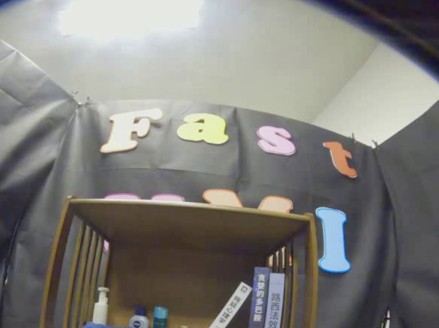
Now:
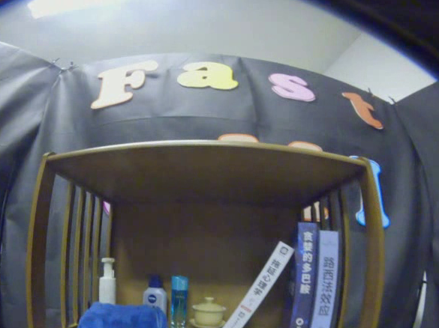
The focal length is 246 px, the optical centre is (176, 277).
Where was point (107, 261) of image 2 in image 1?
[102, 290]
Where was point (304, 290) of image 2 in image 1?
[256, 318]
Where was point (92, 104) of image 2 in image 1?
[102, 147]
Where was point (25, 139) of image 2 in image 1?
[41, 172]
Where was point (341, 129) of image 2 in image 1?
[314, 181]
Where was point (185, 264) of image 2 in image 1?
[166, 298]
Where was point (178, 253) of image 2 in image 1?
[161, 288]
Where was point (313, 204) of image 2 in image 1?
[275, 252]
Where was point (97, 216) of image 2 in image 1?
[98, 252]
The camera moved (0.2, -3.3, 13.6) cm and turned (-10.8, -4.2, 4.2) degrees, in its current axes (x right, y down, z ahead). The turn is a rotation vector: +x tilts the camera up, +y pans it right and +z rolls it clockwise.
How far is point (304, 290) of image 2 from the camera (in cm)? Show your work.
Same point in image 1: (256, 318)
Lens distortion: too large to triangulate
Estimated depth ≈ 38.4 cm
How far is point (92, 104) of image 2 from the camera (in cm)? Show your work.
Same point in image 1: (102, 147)
Lens distortion: too large to triangulate
Estimated depth ≈ 72.9 cm
